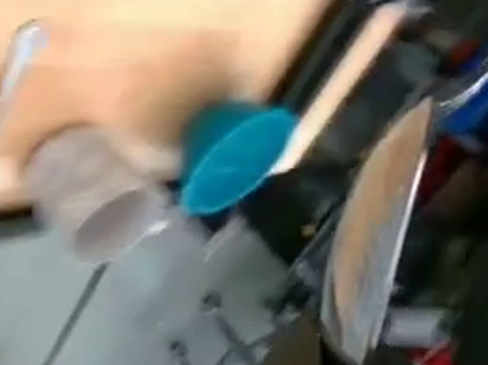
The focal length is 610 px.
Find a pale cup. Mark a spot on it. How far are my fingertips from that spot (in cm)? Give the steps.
Where the fingertips would meet: at (317, 344), depth ≈ 10.9 cm
Pale cup: at (92, 189), depth ≈ 50.7 cm
Ahead = object depth - fingertip depth = 50.7 - 10.9 = 39.8 cm
Right of the fingertips ≈ -15.0 cm
Down from the fingertips ≈ -6.1 cm
Straight-line distance = √(ahead² + right² + down²) = √(39.8² + (-15.0)² + (-6.1)²) = 43.0 cm
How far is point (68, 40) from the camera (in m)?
0.47
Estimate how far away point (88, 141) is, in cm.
53.9
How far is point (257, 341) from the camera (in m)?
5.04
